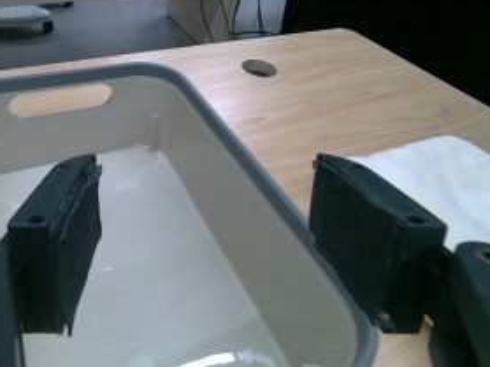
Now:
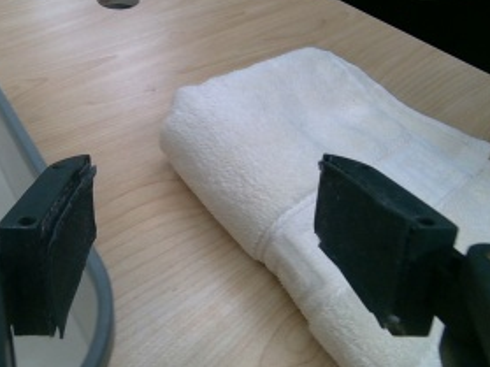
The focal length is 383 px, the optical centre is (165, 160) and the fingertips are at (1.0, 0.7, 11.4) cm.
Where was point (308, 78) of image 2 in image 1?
[453, 162]
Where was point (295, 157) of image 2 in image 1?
[459, 229]
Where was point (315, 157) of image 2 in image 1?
[474, 231]
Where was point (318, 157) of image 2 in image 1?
[476, 232]
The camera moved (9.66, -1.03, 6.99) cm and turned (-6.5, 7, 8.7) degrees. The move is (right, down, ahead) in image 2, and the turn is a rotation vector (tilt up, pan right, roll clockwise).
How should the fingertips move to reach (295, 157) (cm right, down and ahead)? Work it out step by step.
Match in image 1: (459, 229)
Lens distortion: small
Corrected for the turn = (459, 229) rotated by (6.5, -7, -8.7) degrees = (392, 143)
Parallax in x = 392 - 295 = 97 px
Pixels from centre = 392 - 165 = 227 px
Depth = (focal length × move right - pixels from centre × move ahead) / parallax = (383 × 9.66 - 227 × 6.99) / 97 = (3699.78 - 1586.73) / 97 = 2113.05 / 97 = 21.8 cm
Right of the camera = (x - centre x) × depth / focal length = (295 - 165) × 21.8 / 383 = 7.4 cm
Down from the camera = (y - centre y) × depth / focal length = (157 - 160) × 21.8 / 383 = -0.2 cm
Offset = (right, down, depth) - fingertips = (7.4, -0.2, 21.8) - (1.0, 0.7, 11.4) = (6.4, -0.9, 10.4) cm
If I closed now, would that point be between the fingertips? no
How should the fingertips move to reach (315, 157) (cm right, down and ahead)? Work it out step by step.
Match in image 1: (474, 231)
Lens distortion: small
Corrected for the turn = (474, 231) rotated by (6.5, -7, -8.7) degrees = (405, 143)
Parallax in x = 405 - 315 = 90 px
Pixels from centre = 405 - 165 = 240 px
Depth = (focal length × move right - pixels from centre × move ahead) / parallax = (383 × 9.66 - 240 × 6.99) / 90 = (3699.78 - 1677.6) / 90 = 2022.18 / 90 = 22.5 cm
Right of the camera = (x - centre x) × depth / focal length = (315 - 165) × 22.5 / 383 = 8.8 cm
Down from the camera = (y - centre y) × depth / focal length = (157 - 160) × 22.5 / 383 = -0.2 cm
Offset = (right, down, depth) - fingertips = (8.8, -0.2, 22.5) - (1.0, 0.7, 11.4) = (7.8, -0.9, 11.1) cm
If I closed now, would that point be between the fingertips? no
